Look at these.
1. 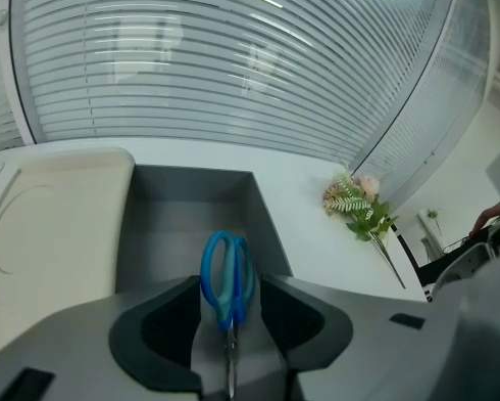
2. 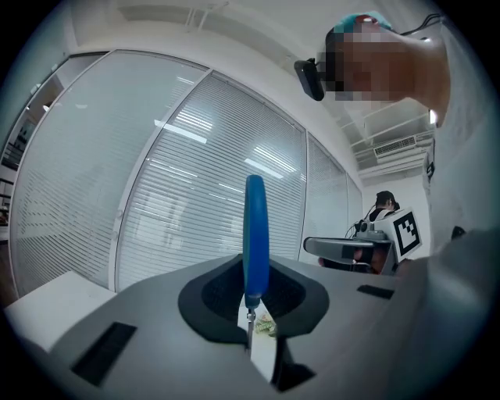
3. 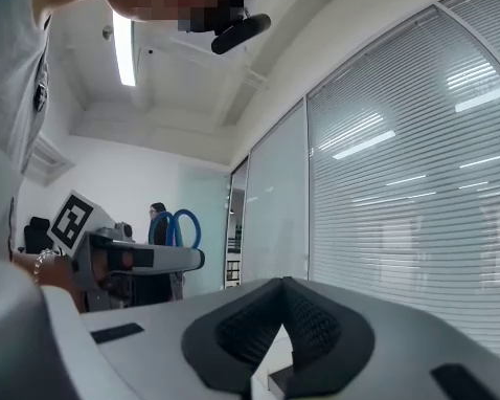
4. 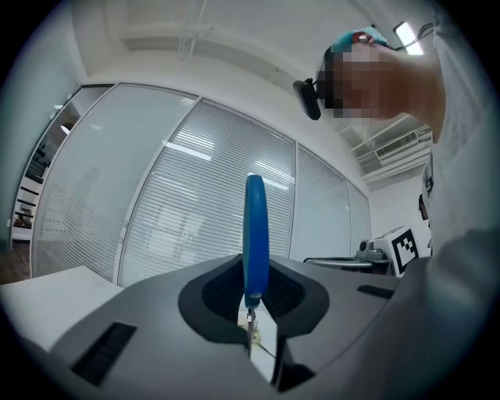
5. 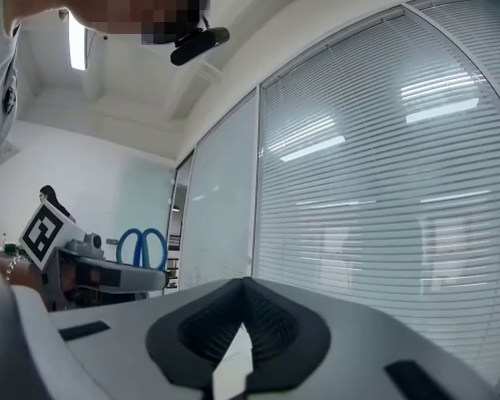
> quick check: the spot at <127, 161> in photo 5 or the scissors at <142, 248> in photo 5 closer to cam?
the scissors at <142, 248> in photo 5
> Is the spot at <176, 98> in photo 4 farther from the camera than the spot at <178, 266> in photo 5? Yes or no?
no
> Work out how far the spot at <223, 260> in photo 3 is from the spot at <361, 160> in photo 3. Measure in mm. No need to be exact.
2342 mm
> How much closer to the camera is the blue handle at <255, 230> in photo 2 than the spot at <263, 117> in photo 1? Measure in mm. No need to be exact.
287 mm
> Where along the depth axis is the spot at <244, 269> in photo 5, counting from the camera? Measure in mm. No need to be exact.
732 mm
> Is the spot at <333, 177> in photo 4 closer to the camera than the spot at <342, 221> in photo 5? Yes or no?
no
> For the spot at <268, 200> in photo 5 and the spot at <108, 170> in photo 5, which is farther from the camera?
the spot at <108, 170> in photo 5
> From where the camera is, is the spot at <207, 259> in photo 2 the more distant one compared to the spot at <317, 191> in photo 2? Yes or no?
no
